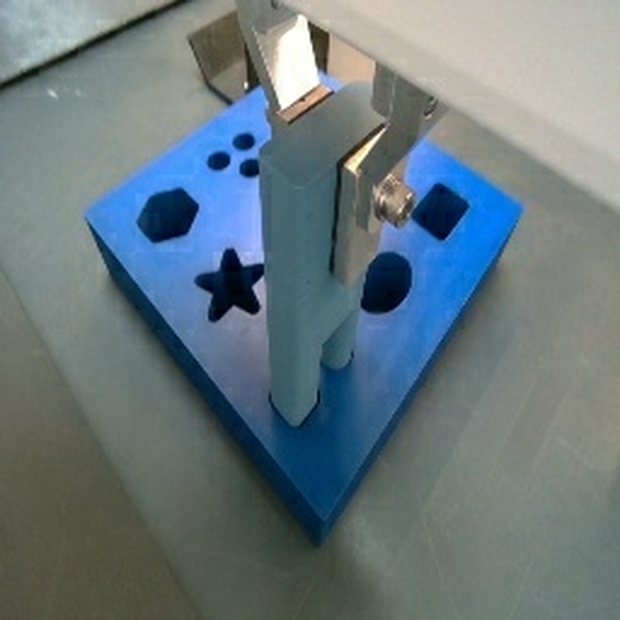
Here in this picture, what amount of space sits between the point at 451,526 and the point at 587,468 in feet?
0.327

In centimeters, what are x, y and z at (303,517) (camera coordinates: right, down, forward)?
(0.1, 8.4, 20.8)

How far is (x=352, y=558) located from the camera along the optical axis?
21.9cm

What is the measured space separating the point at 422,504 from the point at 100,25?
538 mm

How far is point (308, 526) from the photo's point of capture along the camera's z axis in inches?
8.36

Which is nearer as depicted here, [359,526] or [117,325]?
[359,526]

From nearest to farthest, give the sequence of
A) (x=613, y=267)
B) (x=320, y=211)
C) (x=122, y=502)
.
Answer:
(x=320, y=211)
(x=122, y=502)
(x=613, y=267)

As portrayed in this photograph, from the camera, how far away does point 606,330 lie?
29.5 cm

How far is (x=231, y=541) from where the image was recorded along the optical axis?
22.1 centimetres

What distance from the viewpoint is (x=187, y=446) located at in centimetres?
24.5

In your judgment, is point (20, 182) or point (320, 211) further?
point (20, 182)

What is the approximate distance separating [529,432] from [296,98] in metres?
0.231

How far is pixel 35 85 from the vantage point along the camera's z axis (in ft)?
1.396

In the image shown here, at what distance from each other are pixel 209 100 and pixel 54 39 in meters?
0.201

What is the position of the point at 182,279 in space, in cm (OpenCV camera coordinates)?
(-7.7, -1.6, 24.4)

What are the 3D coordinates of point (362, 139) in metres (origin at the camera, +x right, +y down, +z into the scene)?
(0.019, -0.042, 0.121)

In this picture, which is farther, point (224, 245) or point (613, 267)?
point (613, 267)

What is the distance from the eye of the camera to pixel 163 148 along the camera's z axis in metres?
0.380

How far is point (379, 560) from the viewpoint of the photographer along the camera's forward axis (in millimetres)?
218

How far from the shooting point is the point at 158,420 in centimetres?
25.3

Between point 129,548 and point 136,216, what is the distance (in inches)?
6.42

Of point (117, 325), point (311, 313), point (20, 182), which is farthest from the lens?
point (20, 182)

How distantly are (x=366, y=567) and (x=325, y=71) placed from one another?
0.400 m
